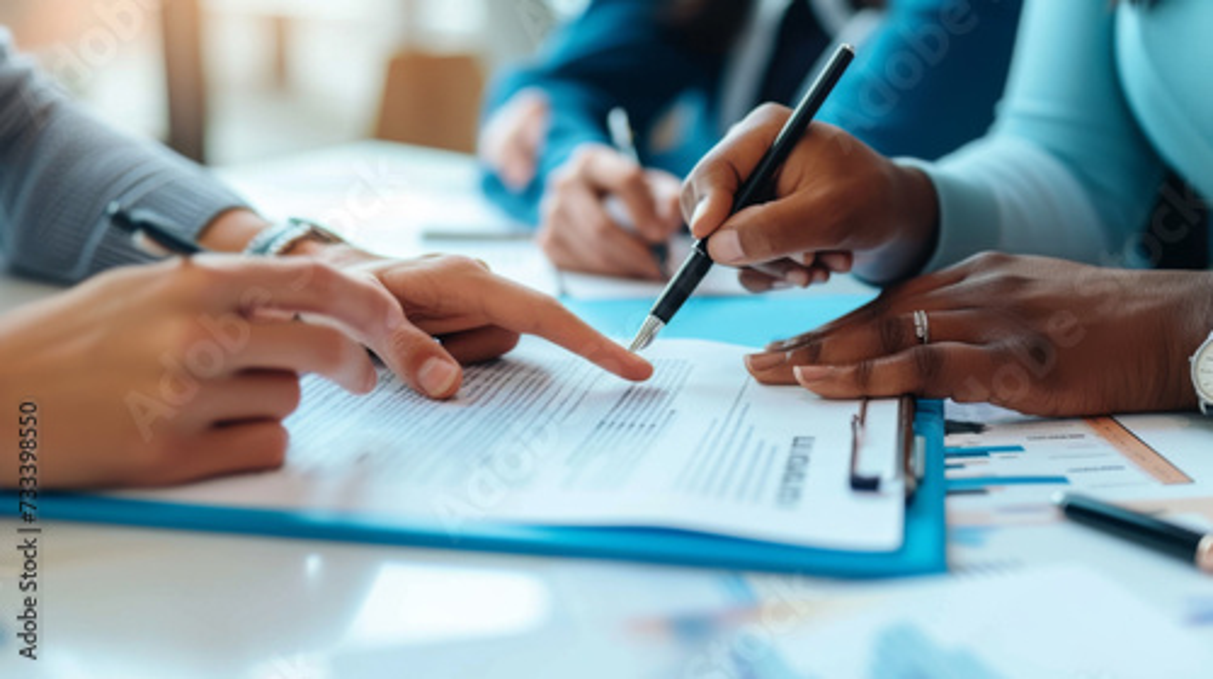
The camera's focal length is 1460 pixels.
Question: longest dimension the pen held in hand near (743,197)
[cm]
Answer: 14.1 centimeters.

Question: If you measured from the camera, would the pen held in hand near (743,197) or the clipboard clip near (906,449) be closer?
Answer: The clipboard clip.

